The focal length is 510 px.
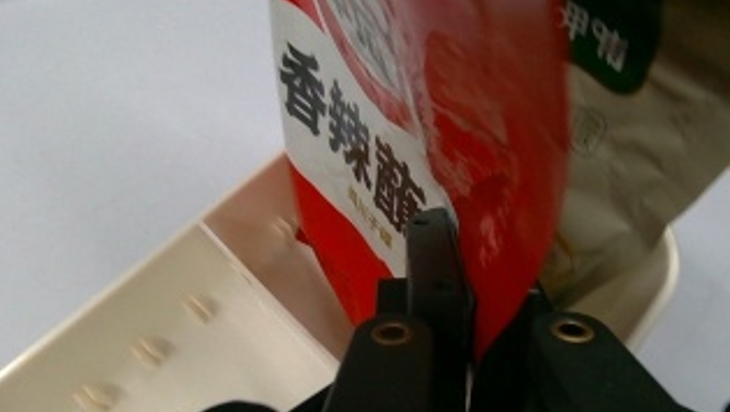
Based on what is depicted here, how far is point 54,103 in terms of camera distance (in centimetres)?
29.9

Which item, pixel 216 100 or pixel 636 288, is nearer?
pixel 636 288

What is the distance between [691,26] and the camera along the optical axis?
0.299ft

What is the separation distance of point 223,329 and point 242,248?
0.124 ft

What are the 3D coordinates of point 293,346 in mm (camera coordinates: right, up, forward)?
(-31, -61, 221)

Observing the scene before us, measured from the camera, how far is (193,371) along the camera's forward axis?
0.219m

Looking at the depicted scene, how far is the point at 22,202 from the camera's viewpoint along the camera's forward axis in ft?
0.884

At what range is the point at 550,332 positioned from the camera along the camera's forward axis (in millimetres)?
69

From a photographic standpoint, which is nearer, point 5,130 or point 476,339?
point 476,339

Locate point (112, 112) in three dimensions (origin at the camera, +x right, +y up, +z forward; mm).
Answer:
(-140, 52, 294)

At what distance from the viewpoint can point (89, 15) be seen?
0.332 m

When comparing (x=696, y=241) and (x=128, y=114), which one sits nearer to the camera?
(x=696, y=241)

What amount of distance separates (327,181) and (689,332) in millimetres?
183

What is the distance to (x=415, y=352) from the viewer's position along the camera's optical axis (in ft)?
0.217

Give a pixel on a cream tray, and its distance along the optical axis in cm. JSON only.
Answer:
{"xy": [126, 364], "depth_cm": 21.1}

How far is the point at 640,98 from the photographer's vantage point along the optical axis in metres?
0.114

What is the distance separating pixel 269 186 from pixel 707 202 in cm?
22.3

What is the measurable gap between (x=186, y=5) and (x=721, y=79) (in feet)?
1.044
